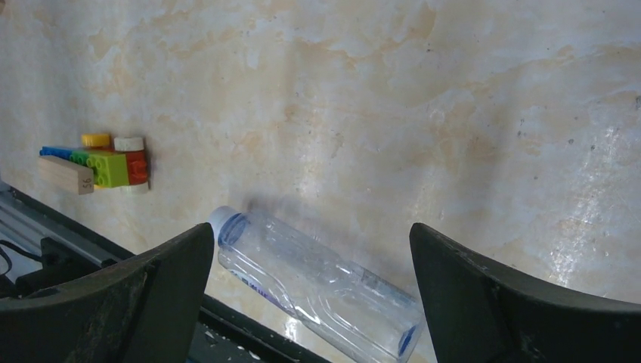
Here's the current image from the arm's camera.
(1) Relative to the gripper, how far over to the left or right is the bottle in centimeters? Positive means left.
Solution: -3.0
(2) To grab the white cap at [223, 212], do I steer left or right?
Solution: left
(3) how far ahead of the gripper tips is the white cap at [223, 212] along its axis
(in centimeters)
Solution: 9.2
